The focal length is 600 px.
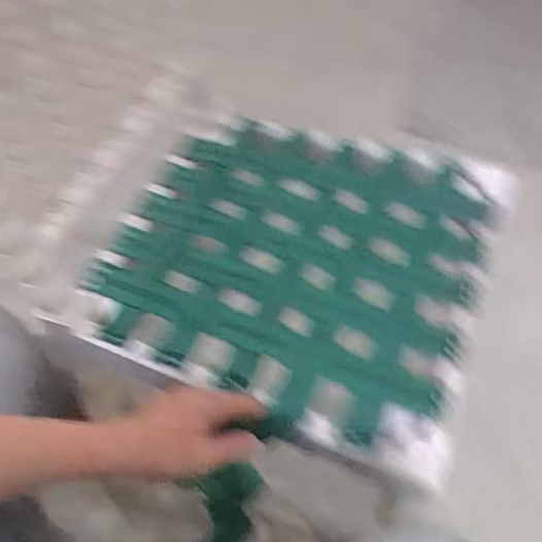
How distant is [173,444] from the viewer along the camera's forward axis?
53.6cm

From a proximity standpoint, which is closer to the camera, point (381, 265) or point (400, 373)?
point (400, 373)

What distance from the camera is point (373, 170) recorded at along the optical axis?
83.3cm

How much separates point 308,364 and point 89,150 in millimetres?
357

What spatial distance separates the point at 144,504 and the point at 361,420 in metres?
0.490

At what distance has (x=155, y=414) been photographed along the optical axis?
1.760 feet

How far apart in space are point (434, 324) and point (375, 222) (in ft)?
0.542

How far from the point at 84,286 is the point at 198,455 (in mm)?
282

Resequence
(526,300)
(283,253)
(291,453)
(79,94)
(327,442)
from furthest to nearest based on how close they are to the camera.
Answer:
1. (526,300)
2. (291,453)
3. (283,253)
4. (79,94)
5. (327,442)

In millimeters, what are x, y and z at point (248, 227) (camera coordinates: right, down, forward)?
(-28, -57, 783)

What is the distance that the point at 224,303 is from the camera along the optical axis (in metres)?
0.712

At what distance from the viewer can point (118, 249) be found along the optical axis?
2.507 ft

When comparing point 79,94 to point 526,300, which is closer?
point 79,94

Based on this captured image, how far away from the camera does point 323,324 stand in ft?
2.220

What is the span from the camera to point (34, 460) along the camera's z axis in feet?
1.612

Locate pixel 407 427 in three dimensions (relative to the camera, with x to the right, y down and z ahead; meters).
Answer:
(0.141, 0.163, 0.609)

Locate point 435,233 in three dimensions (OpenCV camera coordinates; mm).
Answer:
(211, -48, 755)

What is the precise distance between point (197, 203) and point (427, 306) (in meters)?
0.332

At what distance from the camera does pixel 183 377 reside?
2.156 ft

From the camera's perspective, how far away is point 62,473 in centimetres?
50.0

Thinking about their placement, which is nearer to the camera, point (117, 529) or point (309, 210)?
point (309, 210)

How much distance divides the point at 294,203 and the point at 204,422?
342mm

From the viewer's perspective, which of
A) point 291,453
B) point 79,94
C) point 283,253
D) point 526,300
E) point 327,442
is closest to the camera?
point 327,442
